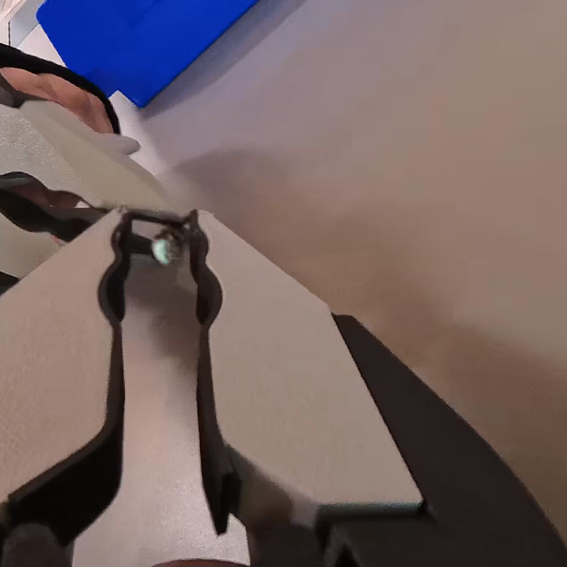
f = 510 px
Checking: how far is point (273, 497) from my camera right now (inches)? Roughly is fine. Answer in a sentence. The image puts point (273, 497) at a depth of 3 inches.
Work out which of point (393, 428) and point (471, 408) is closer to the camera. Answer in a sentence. Of the two, point (393, 428) and point (471, 408), the one nearest the camera is point (393, 428).
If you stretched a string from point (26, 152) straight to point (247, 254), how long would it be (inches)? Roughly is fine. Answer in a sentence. The 3D distance between point (26, 152) and point (247, 254) comes to 4 inches.
